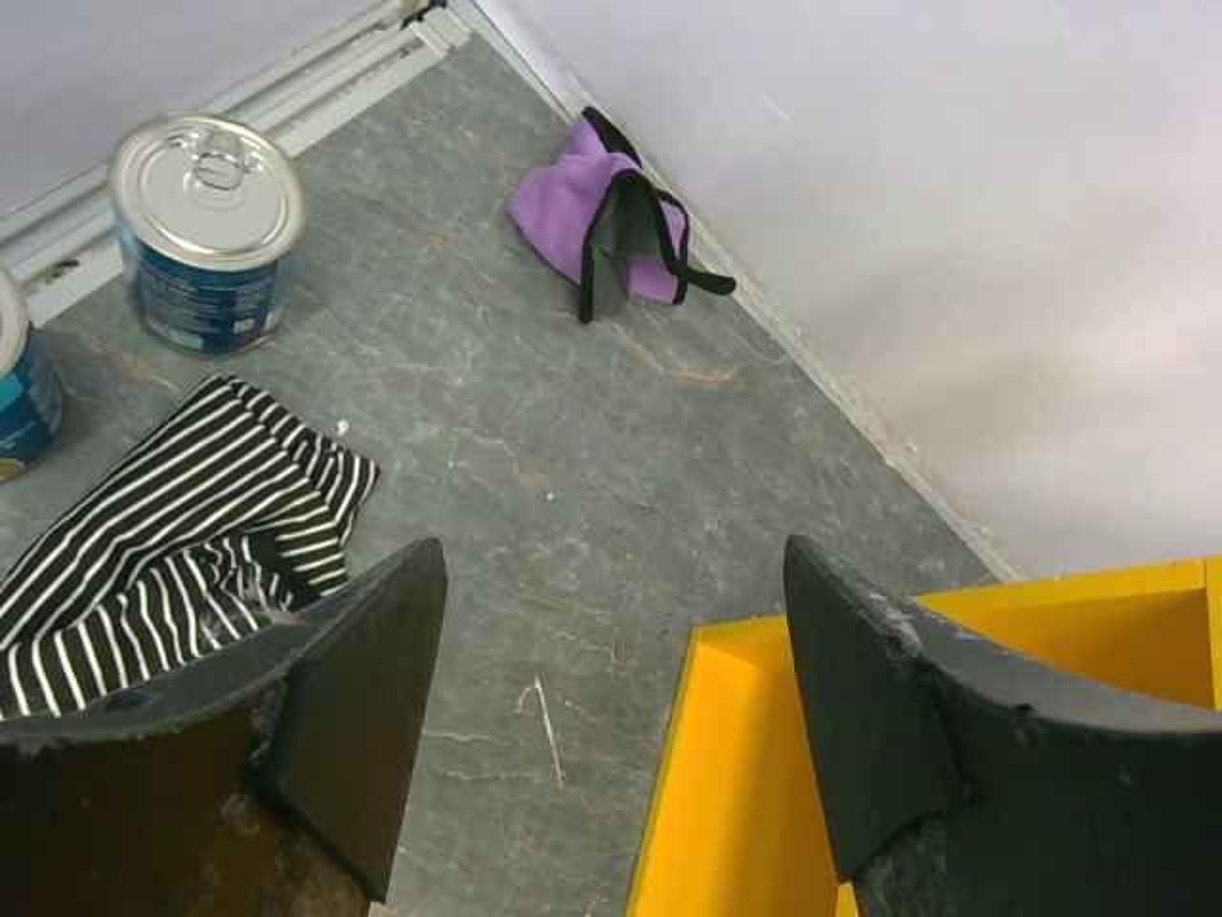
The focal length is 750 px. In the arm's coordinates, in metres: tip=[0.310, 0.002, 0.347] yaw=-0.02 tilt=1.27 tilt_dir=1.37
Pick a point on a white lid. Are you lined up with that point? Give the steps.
White lid: at (205, 190)
Going straight down, the gripper lands at: (319, 662)
Error right in the image ≈ -0.096 m
Error up in the image ≈ 0.210 m
Image right, in the arm's axes = (cos(yaw), sin(yaw)) = (cos(-0.02), sin(-0.02)) = (1.000, -0.020)
Image up, in the arm's axes = (-sin(yaw), cos(yaw)) = (0.020, 1.000)
Move = error right · image right + error up · image up = -0.096 · (1.000, -0.020) + 0.210 · (0.020, 1.000) = (-0.092, 0.212) m
Goal = tip + move = (0.310, 0.002) + (-0.092, 0.212) = (0.218, 0.214) m
Length of the move = √((-0.092)² + 0.212²) = 0.231 m
Lined up (within 0.02 m)? 0.231 ≥ 0.02, so no
